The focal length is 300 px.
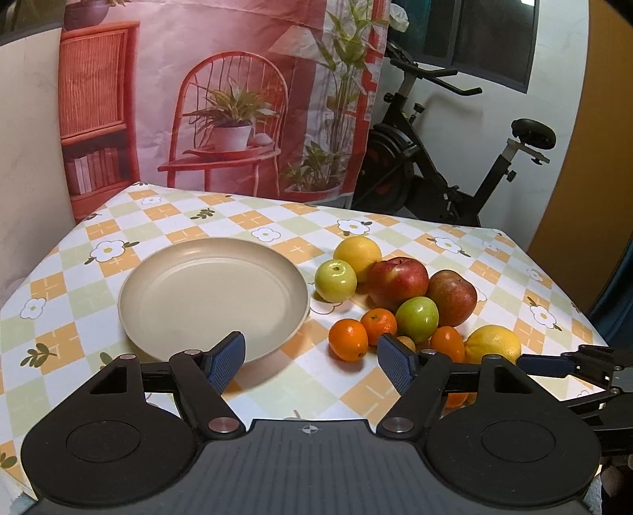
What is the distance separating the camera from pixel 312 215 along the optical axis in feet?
1.693

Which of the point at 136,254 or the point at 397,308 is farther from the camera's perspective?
the point at 136,254

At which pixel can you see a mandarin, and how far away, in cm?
(348,340), 25.4 cm

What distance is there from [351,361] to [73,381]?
259 mm

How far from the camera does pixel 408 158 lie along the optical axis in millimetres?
1266

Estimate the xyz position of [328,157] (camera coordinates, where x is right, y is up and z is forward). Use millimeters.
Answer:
(76, 469, 1208)

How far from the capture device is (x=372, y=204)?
1.506 meters

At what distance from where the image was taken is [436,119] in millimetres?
1353

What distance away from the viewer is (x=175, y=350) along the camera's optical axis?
0.779 ft

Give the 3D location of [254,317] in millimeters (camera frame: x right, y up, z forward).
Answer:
(-56, -50, 290)

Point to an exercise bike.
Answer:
(435, 166)

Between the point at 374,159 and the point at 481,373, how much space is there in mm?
1464

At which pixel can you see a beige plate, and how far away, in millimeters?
[214, 293], 308 millimeters

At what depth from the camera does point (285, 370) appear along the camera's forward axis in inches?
9.80

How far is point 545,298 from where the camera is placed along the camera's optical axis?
0.400 meters

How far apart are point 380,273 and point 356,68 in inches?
43.40

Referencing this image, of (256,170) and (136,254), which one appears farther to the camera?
(256,170)

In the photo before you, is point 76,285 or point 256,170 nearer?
point 76,285

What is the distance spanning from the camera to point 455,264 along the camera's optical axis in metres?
0.446

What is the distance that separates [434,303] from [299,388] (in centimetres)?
16.1
